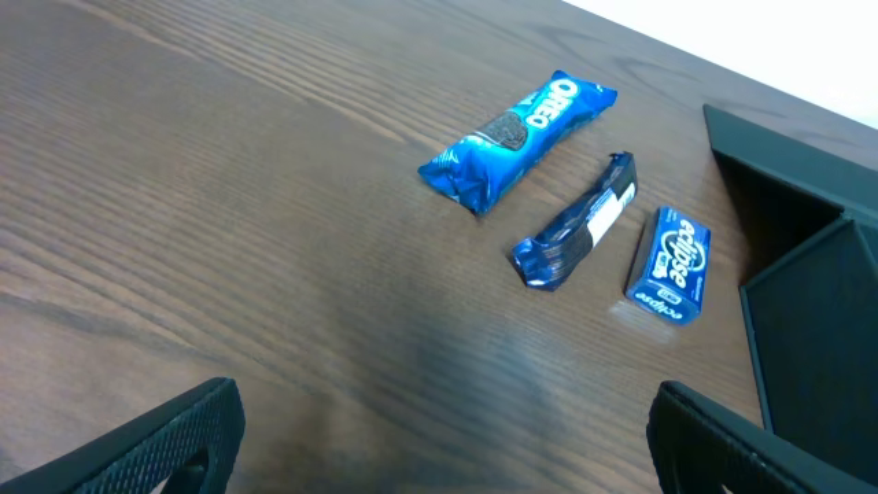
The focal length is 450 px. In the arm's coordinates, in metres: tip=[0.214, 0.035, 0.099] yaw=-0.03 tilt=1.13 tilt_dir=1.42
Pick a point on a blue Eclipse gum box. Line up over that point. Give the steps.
Blue Eclipse gum box: pixel (668, 269)
Going straight down, the gripper lands at: (371, 493)
Offset right in the picture ≈ 0.163 m
Offset up in the picture ≈ 0.122 m
Picture right, in the arm's axes = (cos(yaw), sin(yaw)) = (cos(-0.03), sin(-0.03)) = (1.000, -0.030)
Picture up, in the arm's axes = (-sin(yaw), cos(yaw)) = (0.030, 1.000)
Move = offset right × picture right + offset up × picture up = 0.163 × (1.000, -0.030) + 0.122 × (0.030, 1.000) = (0.167, 0.117) m
Target = tip + move = (0.214, 0.035) + (0.167, 0.117) = (0.381, 0.152) m
Length of the move = √(0.167² + 0.117²) = 0.204 m
Lined up before the move (within 0.02 m)? 0.204 ≥ 0.02, so no
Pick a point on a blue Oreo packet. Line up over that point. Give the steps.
Blue Oreo packet: pixel (483, 165)
Going straight down, the gripper lands at: (371, 493)
Offset right in the picture ≈ 0.043 m
Offset up in the picture ≈ 0.164 m
Picture right, in the arm's axes = (cos(yaw), sin(yaw)) = (cos(-0.03), sin(-0.03)) = (1.000, -0.030)
Picture up, in the arm's axes = (-sin(yaw), cos(yaw)) = (0.030, 1.000)
Move = offset right × picture right + offset up × picture up = 0.043 × (1.000, -0.030) + 0.164 × (0.030, 1.000) = (0.048, 0.163) m
Target = tip + move = (0.214, 0.035) + (0.048, 0.163) = (0.262, 0.198) m
Length of the move = √(0.048² + 0.163²) = 0.170 m
Lined up before the move (within 0.02 m)? 0.170 ≥ 0.02, so no
